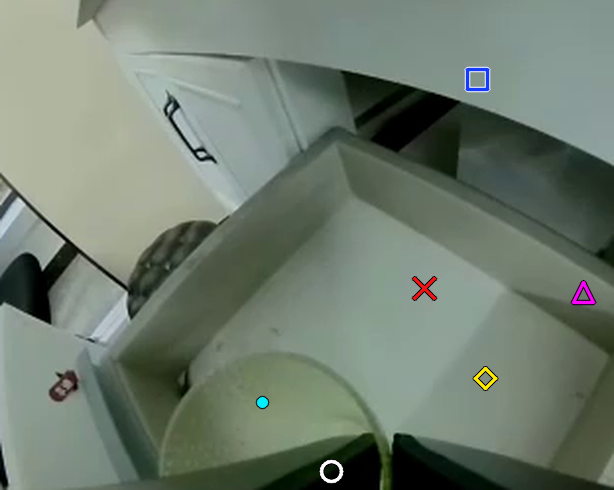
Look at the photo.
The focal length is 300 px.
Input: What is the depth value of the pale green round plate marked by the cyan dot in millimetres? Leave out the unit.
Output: 128
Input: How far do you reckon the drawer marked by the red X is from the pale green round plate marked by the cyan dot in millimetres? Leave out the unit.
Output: 118
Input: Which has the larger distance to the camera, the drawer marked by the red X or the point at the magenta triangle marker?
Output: drawer marked by the red X
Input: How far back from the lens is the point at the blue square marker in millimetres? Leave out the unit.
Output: 73
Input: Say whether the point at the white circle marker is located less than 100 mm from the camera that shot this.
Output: yes
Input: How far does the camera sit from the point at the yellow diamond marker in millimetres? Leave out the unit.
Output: 136
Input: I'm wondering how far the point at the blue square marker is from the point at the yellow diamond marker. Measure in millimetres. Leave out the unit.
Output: 150
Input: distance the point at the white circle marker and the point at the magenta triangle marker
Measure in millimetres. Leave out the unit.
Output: 141
